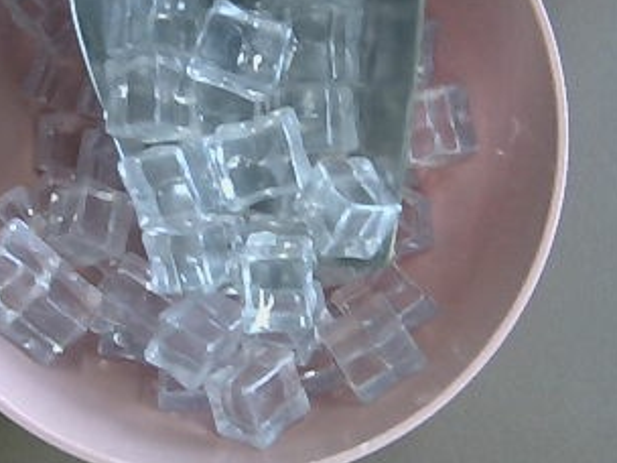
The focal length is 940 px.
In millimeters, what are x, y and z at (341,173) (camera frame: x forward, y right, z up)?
(283, 10, 17)

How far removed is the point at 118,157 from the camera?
0.896 ft

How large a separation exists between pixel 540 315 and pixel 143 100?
0.200 metres

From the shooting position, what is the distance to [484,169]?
1.062 feet

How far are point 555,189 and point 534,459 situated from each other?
0.147m

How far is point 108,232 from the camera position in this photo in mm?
296

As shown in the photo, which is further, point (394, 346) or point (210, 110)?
point (394, 346)

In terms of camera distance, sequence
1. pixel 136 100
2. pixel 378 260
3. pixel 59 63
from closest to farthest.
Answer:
pixel 136 100, pixel 378 260, pixel 59 63

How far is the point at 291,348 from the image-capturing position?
11.49 inches

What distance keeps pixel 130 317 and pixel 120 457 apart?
5.4cm

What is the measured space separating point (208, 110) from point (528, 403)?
195mm

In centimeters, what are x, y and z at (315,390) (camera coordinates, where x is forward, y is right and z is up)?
(30.4, 0.2, -5.1)

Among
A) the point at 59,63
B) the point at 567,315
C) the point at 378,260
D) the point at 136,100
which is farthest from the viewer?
the point at 567,315

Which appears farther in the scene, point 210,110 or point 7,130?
point 7,130

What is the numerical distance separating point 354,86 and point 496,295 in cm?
7.7

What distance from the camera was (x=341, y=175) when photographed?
11.11 inches

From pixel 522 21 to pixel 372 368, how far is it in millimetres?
115

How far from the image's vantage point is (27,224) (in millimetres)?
293

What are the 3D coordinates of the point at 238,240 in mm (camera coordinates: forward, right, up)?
(280, -21, -3)

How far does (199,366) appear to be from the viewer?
0.924 ft

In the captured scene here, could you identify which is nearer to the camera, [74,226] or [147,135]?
[147,135]

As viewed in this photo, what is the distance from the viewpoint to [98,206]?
294 millimetres

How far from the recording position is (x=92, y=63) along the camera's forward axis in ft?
0.880
